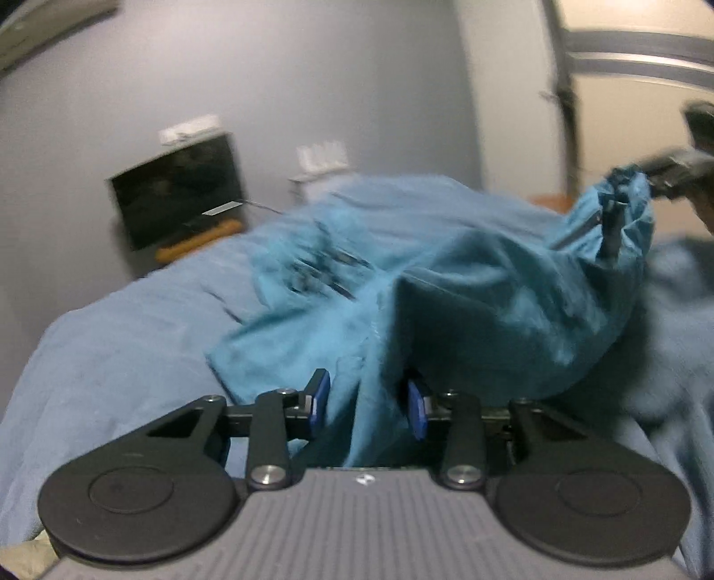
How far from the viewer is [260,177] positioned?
79.90 inches

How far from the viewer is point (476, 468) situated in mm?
63

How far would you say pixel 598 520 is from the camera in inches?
1.51

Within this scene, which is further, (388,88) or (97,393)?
(388,88)

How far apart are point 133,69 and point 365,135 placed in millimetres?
1758

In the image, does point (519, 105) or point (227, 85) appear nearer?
point (227, 85)

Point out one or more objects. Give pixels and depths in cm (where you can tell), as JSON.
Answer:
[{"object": "teal hooded garment", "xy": [469, 286]}, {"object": "bed", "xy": [112, 348], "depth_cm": 67.8}]

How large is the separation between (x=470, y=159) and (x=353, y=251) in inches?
104.67

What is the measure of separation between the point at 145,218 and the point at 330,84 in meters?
1.545

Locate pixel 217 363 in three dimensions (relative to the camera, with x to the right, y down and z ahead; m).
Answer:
(-0.252, 0.108, 0.563)

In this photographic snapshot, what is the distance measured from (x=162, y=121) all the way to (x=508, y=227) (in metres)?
2.006

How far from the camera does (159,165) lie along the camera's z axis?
155.0 centimetres

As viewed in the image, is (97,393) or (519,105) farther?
(519,105)

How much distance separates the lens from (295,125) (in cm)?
201.1

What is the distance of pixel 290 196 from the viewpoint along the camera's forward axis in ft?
7.124

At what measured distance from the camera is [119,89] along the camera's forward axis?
1.328 metres

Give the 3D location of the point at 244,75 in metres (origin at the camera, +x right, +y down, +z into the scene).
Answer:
(-0.735, -1.495, 1.704)

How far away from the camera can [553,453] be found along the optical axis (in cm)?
6.1
